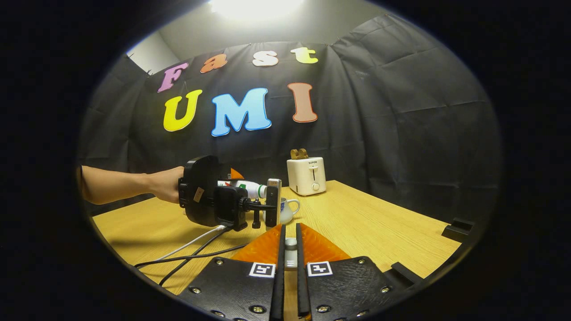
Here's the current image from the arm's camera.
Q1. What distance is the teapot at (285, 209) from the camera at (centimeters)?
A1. 31.1

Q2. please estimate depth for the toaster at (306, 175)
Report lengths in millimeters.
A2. 552

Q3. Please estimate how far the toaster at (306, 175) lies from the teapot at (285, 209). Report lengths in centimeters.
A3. 26.3

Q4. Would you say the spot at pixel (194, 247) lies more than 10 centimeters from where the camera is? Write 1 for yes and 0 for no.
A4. 1

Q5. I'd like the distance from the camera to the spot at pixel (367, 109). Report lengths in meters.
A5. 0.645

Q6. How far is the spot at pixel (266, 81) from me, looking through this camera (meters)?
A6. 0.790

